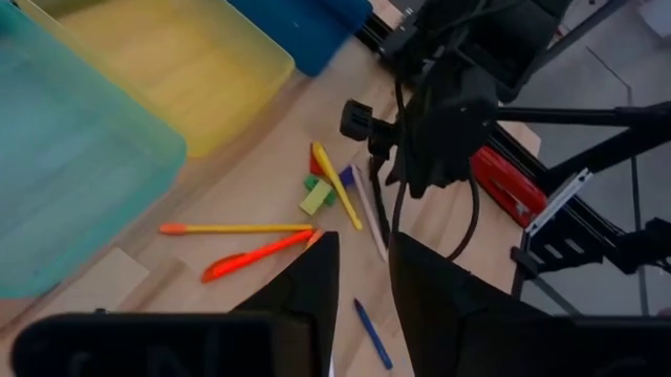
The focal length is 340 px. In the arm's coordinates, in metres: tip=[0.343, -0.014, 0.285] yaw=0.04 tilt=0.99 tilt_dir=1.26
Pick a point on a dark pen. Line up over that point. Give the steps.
Dark pen: at (358, 304)
Spot straight below the gripper: (209, 351)
Error right in the image ≈ 0.162 m
Error up in the image ≈ 0.060 m
Image right, in the arm's axes = (cos(yaw), sin(yaw)) = (cos(0.04), sin(0.04)) = (0.999, 0.040)
Image up, in the arm's axes = (-sin(yaw), cos(yaw)) = (-0.040, 0.999)
Move = error right · image right + error up · image up = 0.162 · (0.999, 0.040) + 0.060 · (-0.040, 0.999) = (0.159, 0.066) m
Target = tip + move = (0.343, -0.014) + (0.159, 0.066) = (0.502, 0.052) m
Length of the move = √(0.159² + 0.066²) = 0.172 m
Lined up to begin with (within 0.02 m)? 0.172 ≥ 0.02, so no
